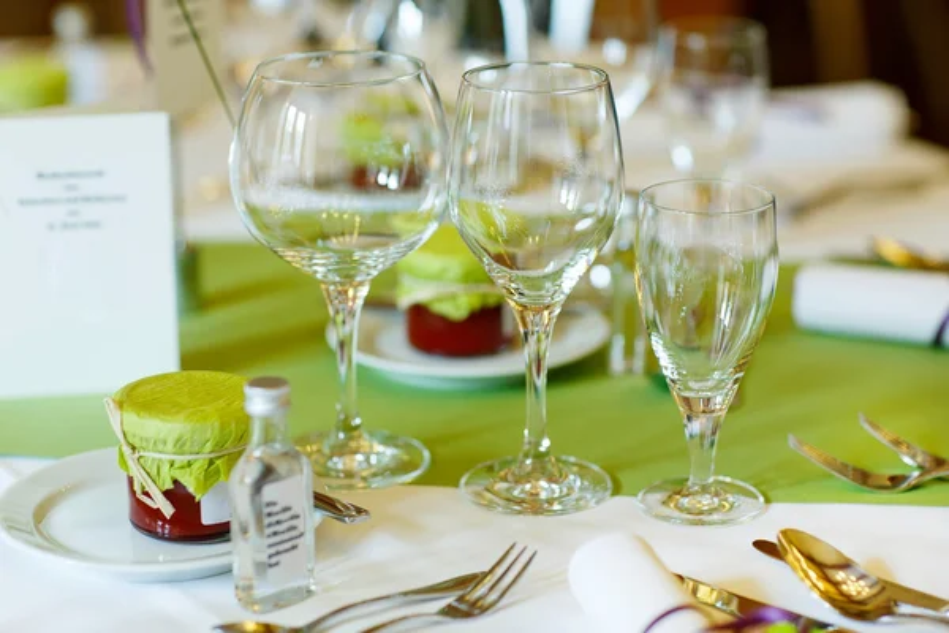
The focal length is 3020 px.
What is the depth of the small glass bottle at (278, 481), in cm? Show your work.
Opposite edges: (267, 376), (275, 610)
Physical span ≈ 10.1 cm
Span in the image = sqrt((275 - 267)^2 + (610 - 376)^2) = 234 px
Depth = focal length * physical span / span in the image = 3020 * 10.1 / 234 = 130.4 cm
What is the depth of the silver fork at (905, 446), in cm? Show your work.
Opposite edges: (859, 421), (948, 468)
Physical span ≈ 4.9 cm
Span in the image = sqrt((948 - 859)^2 + (468 - 421)^2) = 101 px
Depth = focal length * physical span / span in the image = 3020 * 4.9 / 101 = 146.5 cm
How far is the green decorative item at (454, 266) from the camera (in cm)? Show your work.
Opposite edges: (443, 223), (500, 305)
Physical span ≈ 5.3 cm
Span in the image = sqrt((500 - 443)^2 + (305 - 223)^2) = 100 px
Depth = focal length * physical span / span in the image = 3020 * 5.3 / 100 = 160.1 cm
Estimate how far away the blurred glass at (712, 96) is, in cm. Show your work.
Opposite edges: (708, 16), (708, 176)
Physical span ≈ 10.0 cm
Span in the image = 176 - 16 = 160 px
Depth = focal length * physical span / span in the image = 3020 * 10.0 / 160 = 188.8 cm
